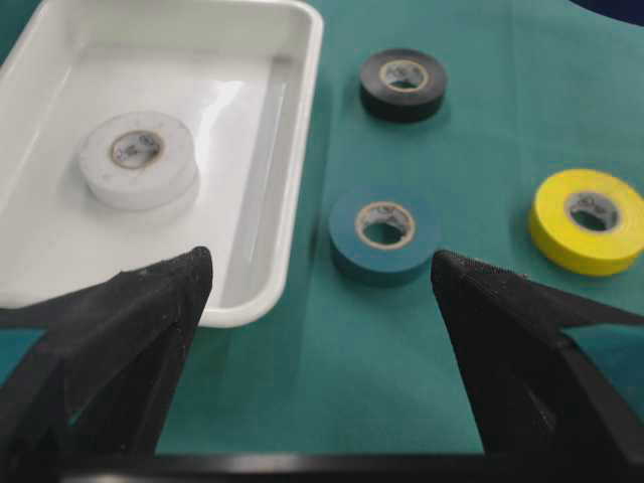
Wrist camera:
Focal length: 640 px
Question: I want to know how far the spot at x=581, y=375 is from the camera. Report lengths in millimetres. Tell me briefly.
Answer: From the lens, the spot at x=581, y=375 is about 91 millimetres away.

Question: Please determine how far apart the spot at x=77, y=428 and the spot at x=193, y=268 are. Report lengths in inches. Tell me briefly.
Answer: From the spot at x=77, y=428 to the spot at x=193, y=268 it is 2 inches.

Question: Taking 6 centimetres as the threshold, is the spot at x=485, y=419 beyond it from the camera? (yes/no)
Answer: Yes

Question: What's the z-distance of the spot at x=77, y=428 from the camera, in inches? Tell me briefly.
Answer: The z-distance from the camera to the spot at x=77, y=428 is 4 inches.

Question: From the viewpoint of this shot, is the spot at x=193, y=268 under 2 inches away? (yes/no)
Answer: No

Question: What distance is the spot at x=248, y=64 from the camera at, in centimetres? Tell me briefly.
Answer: Relative to the camera, the spot at x=248, y=64 sits at a depth of 53 centimetres.

